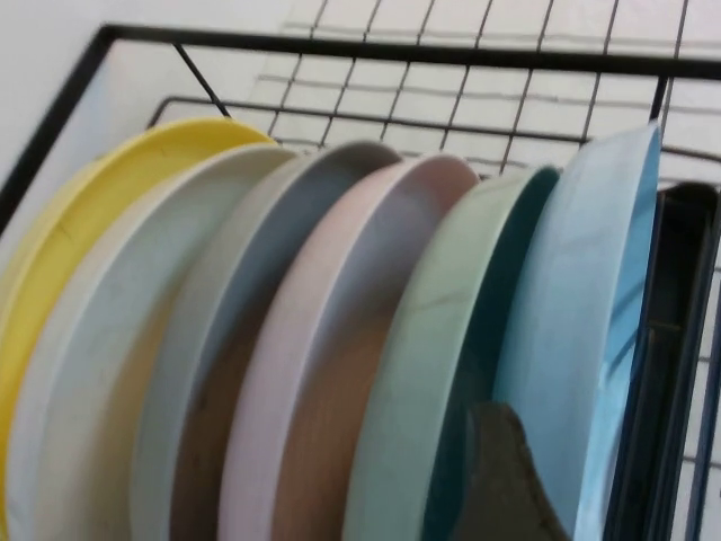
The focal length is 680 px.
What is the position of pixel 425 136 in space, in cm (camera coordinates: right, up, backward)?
(4.5, 10.1, -49.4)

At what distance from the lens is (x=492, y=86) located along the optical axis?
50.5 cm

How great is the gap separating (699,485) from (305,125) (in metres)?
0.359

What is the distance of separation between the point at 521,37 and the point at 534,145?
0.117 meters

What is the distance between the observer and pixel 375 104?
52.6 cm

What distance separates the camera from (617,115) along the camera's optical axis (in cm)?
46.4

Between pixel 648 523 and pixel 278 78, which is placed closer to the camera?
pixel 648 523

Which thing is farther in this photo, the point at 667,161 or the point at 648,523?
the point at 667,161

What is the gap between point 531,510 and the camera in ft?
0.261

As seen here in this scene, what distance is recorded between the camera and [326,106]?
0.538 m

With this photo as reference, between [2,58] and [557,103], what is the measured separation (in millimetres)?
353

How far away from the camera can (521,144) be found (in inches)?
18.38

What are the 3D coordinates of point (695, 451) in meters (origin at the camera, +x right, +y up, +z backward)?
(0.165, -0.087, -0.344)

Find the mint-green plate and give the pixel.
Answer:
[451,339]

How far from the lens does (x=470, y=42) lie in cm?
54.3

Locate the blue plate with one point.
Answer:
(586,317)

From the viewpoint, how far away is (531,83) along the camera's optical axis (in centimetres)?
49.6

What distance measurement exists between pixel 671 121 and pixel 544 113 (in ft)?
0.267
